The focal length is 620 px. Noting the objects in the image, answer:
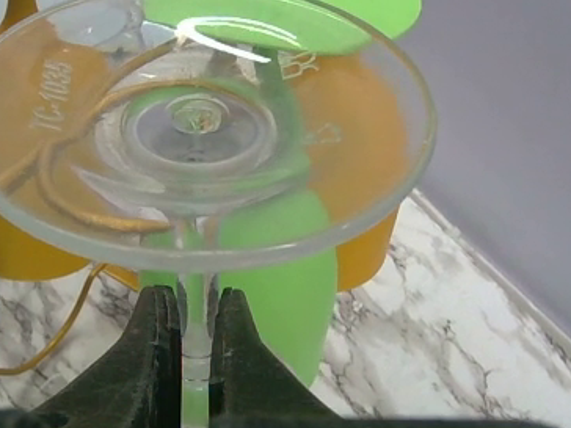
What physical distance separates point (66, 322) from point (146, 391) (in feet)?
1.316

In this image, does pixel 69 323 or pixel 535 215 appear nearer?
pixel 69 323

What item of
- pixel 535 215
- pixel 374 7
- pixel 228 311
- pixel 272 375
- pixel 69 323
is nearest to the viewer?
pixel 272 375

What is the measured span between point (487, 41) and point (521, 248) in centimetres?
19.3

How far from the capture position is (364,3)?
15.7cm

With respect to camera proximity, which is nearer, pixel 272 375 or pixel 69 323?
pixel 272 375

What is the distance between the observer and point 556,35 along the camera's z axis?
502mm

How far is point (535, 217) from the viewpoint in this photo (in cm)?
57.5

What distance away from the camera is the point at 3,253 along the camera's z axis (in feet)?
0.865

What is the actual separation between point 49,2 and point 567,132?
0.490 metres

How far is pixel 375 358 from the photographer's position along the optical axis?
19.93 inches

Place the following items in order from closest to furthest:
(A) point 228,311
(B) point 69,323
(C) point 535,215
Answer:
(A) point 228,311
(B) point 69,323
(C) point 535,215

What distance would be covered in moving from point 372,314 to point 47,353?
0.268 meters

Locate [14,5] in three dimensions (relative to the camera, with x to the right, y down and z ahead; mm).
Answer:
(-100, -77, 219)

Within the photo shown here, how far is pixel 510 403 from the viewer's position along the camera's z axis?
1.679 ft

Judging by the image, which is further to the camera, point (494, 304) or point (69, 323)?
point (494, 304)

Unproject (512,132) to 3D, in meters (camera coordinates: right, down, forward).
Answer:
(0.199, -0.072, 0.563)

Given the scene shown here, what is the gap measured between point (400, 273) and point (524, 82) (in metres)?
0.195

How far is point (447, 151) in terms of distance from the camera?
0.624 meters

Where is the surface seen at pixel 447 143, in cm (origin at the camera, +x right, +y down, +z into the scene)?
(15.7, -6.9, 62.0)

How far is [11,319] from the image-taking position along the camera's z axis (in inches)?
17.47

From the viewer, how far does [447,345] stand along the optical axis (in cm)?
53.5

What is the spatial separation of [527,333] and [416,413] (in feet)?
0.495
